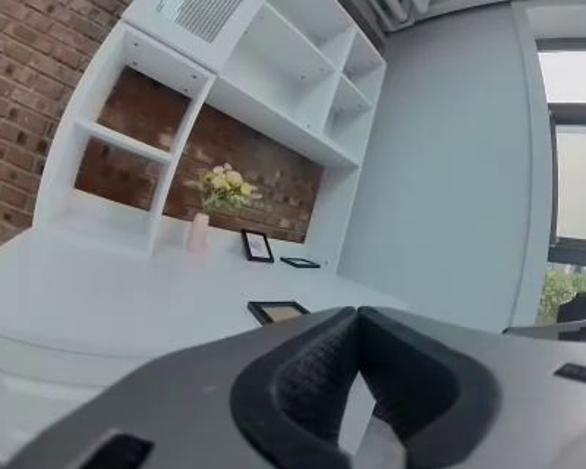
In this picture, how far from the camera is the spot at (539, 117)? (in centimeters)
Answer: 50.0
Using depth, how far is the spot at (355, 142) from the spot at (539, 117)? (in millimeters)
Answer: 921
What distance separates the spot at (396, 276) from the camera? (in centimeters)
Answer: 102.3
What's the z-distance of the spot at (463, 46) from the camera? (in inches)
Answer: 30.6
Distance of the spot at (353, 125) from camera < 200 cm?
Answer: yes
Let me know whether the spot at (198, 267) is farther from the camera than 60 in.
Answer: no
